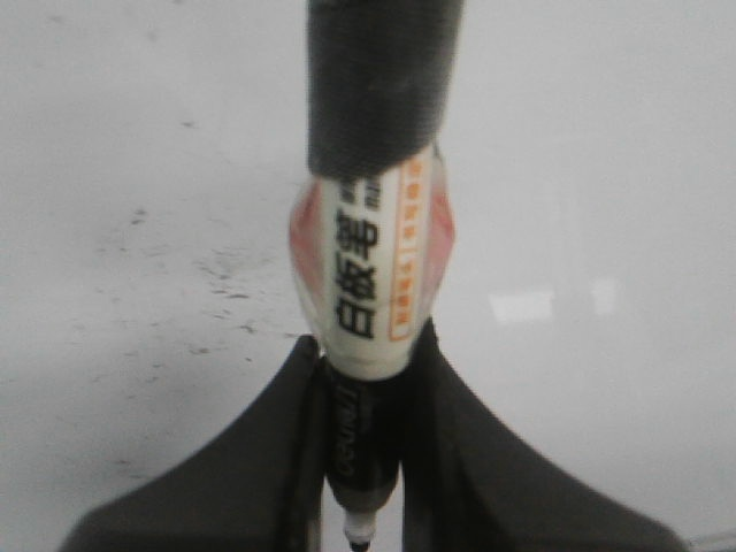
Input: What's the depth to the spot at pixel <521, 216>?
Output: 9.0in
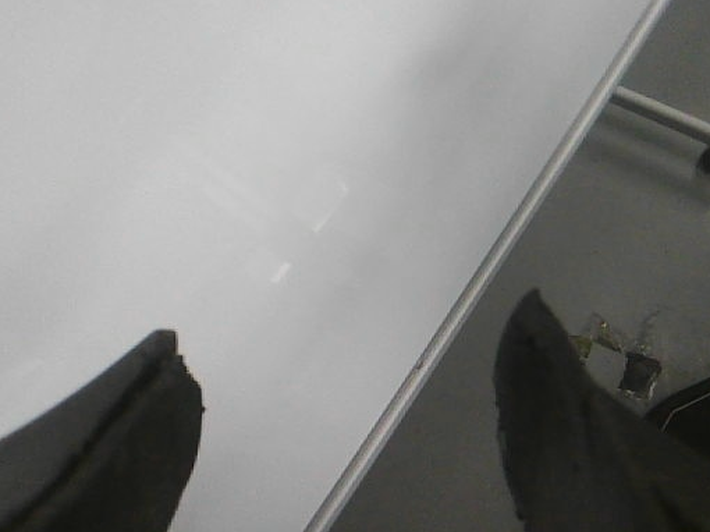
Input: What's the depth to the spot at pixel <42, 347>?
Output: 12.4in
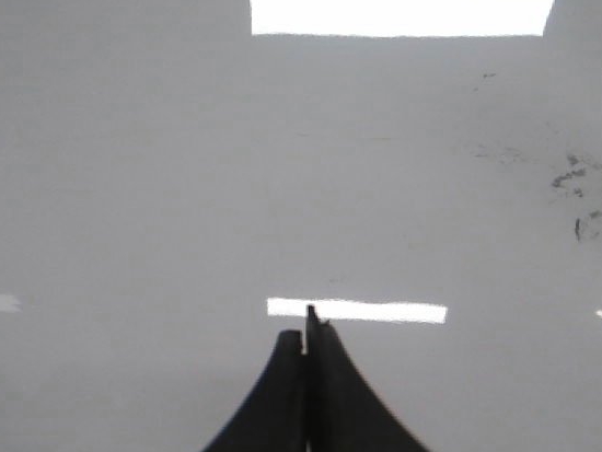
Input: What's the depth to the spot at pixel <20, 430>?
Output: 13.3in
